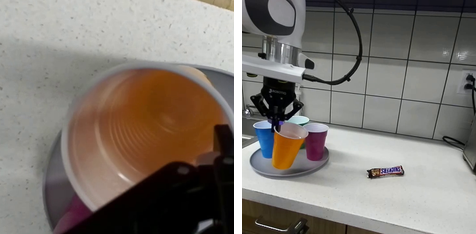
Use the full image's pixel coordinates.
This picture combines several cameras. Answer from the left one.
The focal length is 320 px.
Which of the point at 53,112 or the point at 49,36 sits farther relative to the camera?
the point at 53,112

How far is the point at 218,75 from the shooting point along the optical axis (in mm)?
287

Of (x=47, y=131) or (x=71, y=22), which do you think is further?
(x=47, y=131)

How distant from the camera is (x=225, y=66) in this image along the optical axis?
296 mm

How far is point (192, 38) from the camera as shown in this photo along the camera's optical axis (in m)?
0.288

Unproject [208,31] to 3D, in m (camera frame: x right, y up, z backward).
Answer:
(0.083, 0.079, -0.285)

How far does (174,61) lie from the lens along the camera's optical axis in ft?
0.971

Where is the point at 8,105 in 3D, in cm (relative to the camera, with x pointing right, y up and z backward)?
(-9.6, 1.1, -31.7)

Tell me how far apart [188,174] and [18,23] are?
230 millimetres

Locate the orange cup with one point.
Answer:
(153, 120)

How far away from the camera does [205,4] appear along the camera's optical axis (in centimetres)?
27.8

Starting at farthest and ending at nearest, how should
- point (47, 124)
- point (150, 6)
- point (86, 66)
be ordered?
point (47, 124)
point (86, 66)
point (150, 6)

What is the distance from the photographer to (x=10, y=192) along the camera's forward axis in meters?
0.349

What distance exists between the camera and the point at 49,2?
0.284 m

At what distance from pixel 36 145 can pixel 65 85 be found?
0.219 feet

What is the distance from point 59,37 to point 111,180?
0.487 feet

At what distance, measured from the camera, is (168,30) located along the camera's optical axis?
0.941 ft

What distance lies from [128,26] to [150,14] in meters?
0.022
